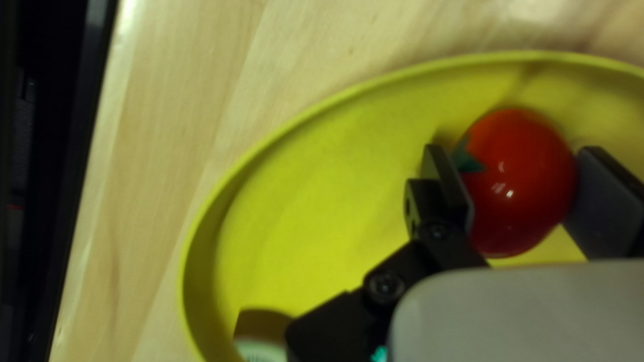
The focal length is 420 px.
Question: In this picture, how far from the camera is the red tomato at [516, 198]? A rough figure will do.
Answer: Around 5 in.

Question: Would point [426, 297] be farther from the viewpoint than the yellow plate at [304, 234]? (Y/N)
Answer: N

Question: Compute the depth of point [266, 88] in camera coordinates. A rough figure will do.
Answer: 6 in from the camera.

Question: Let me check the distance from the yellow plate at [304, 234] to the red tomato at [516, 198]. A rough figure will do.
Answer: About 4 in.

Question: How far away does point [72, 160] sit from the point where this was shot? A rough figure will do.
Answer: 7 in from the camera.

Question: checking depth order, point [123, 253] or point [417, 46] nearer the camera?
Answer: Point [417, 46] is in front.

